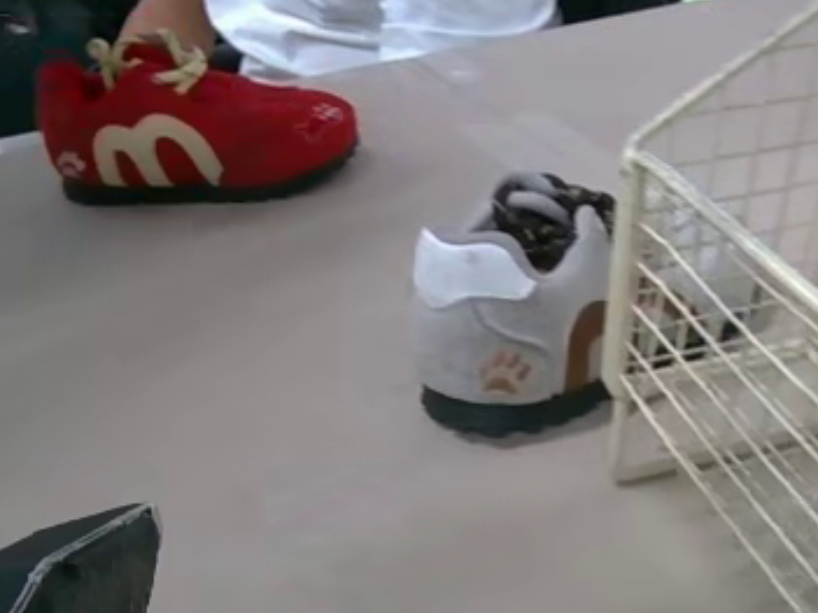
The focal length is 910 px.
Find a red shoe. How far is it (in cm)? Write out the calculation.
Position in the image: (152, 124)
Edges: (38, 123), (355, 113)
Apparent size = √((355 − 38)² + (123 − 113)²) = 317 px
Actual size ≈ 16.1 cm
Depth = focal length × actual size ÷ apparent size = 910 × 16.1 ÷ 317 = 46.2 cm
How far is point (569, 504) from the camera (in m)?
0.269
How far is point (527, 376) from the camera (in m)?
0.291
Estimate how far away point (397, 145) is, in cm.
50.3
